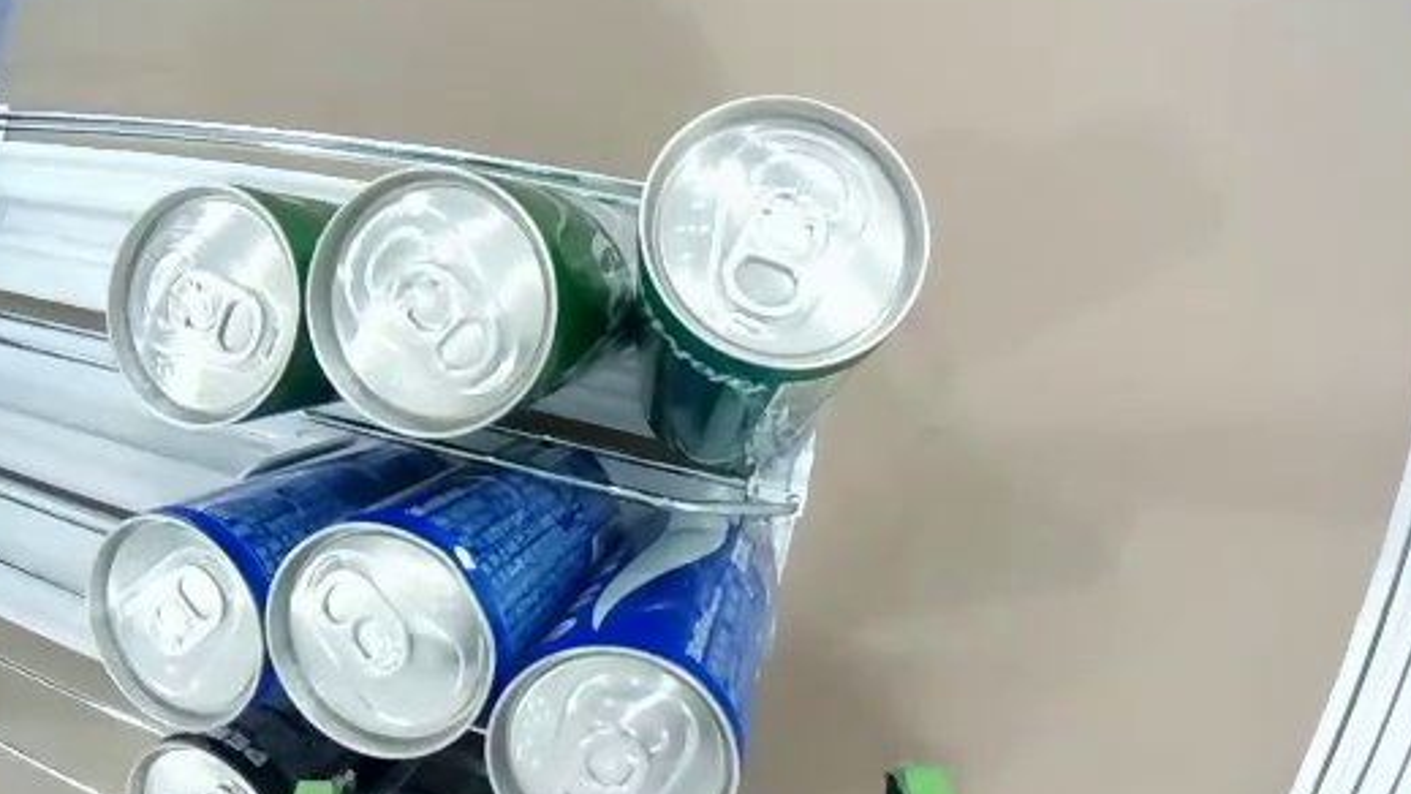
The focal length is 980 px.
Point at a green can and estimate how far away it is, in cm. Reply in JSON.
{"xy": [205, 297], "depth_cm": 19.2}
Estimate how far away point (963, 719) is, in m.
0.322
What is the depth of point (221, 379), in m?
0.195
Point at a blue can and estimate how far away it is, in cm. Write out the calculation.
Position in the image: (615, 738)
Edges: (528, 665), (746, 714)
Span in pixels = sqrt((746 - 528)^2 + (714 - 665)^2) = 223 px
Real span: about 4.4 cm
Depth = focal length * real span / span in pixels = 980 * 4.4 / 223 = 19.3 cm
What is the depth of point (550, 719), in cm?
19.1
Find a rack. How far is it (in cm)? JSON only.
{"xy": [50, 439], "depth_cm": 36.5}
